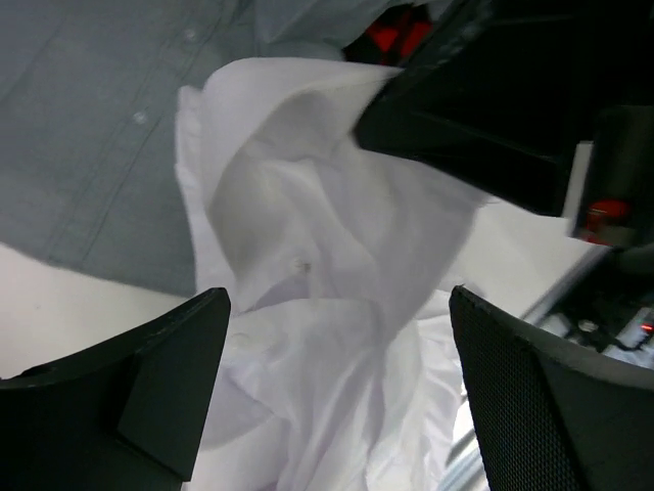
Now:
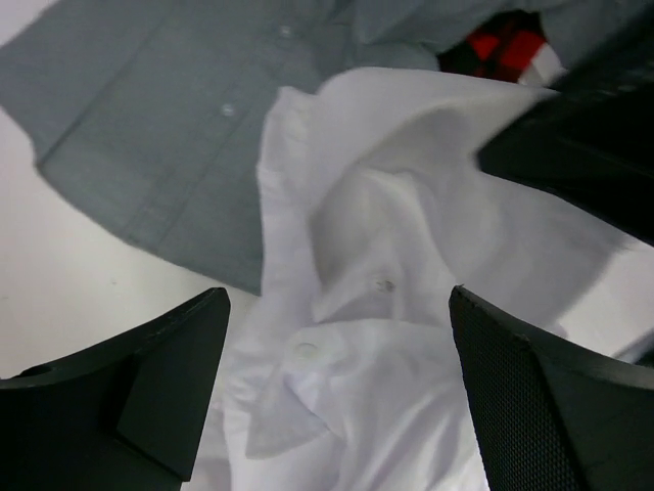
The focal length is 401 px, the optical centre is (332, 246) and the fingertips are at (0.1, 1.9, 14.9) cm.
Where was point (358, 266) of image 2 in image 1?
[275, 253]
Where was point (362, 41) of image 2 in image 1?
[266, 40]
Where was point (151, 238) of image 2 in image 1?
[74, 256]
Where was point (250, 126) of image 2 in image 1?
[165, 131]
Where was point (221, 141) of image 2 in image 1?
[136, 149]
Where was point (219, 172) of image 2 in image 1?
[138, 180]
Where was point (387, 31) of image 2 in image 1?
[290, 28]
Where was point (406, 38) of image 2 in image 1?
[307, 35]
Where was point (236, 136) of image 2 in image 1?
[151, 143]
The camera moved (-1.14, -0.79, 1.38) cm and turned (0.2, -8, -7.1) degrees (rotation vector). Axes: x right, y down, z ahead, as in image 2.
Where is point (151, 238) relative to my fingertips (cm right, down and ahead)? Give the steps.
Match in image 1: (74, 256)
Lens distortion: small
Corrected for the turn = (74, 256) rotated by (-0.2, 8, 7.1) degrees = (148, 230)
Disparity in y = 230 − 238 = -8 px, too small to triangulate
Depth by eye ≈ 34.5 cm
Right of the camera ≈ -15.7 cm
Down from the camera ≈ -0.6 cm
Offset = (right, down, depth) − fingertips = (-15.7, -0.6, 34.5) − (0.1, 1.9, 14.9) = (-15.8, -2.5, 19.6) cm
Would the fingertips close on that exact spot? no
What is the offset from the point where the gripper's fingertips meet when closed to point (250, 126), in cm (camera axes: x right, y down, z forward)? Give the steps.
Match in image 1: (165, 131)
Lens distortion: small
Corrected for the turn = (165, 131) rotated by (-0.2, 8, 7.1) degrees = (242, 122)
Disparity in x = 242 − 250 = -8 px, too small to triangulate
Depth by eye ≈ 35.7 cm
Right of the camera = (x − centre x) × depth ÷ focal length = (250 − 332) × 35.7 ÷ 401 = -7.3 cm
Down from the camera = (y − centre y) × depth ÷ focal length = (126 − 246) × 35.7 ÷ 401 = -10.7 cm
Offset = (right, down, depth) − fingertips = (-7.3, -10.7, 35.7) − (0.1, 1.9, 14.9) = (-7.4, -12.6, 20.8) cm
Would the fingertips close on that exact spot? no
